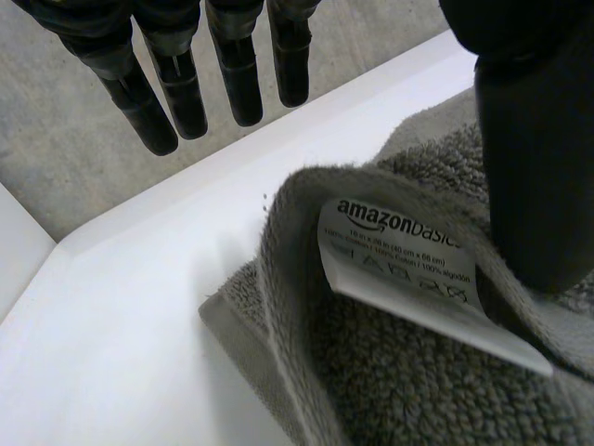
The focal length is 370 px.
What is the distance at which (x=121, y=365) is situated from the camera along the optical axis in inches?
8.58

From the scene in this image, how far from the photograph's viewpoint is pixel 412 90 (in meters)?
0.41

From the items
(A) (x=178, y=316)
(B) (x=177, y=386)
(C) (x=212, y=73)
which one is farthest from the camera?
(C) (x=212, y=73)

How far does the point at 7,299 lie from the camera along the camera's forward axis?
39.5cm

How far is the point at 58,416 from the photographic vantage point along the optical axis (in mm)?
205

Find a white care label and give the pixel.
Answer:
[399, 261]

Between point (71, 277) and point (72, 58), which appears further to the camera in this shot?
point (72, 58)

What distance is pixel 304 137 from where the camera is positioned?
43.4 cm

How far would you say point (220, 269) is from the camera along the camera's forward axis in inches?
10.19

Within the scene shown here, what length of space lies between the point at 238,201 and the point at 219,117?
270 millimetres

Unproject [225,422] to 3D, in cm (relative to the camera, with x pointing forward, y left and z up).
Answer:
(15.2, 3.0, -8.2)

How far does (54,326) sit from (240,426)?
0.24m

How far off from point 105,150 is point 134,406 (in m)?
0.46

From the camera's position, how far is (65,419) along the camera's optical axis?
200mm

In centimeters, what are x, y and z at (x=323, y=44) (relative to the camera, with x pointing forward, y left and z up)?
(57.7, -4.1, 29.0)

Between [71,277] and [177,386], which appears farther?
[71,277]

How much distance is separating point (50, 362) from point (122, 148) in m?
0.37

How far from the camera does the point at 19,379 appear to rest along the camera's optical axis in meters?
0.26
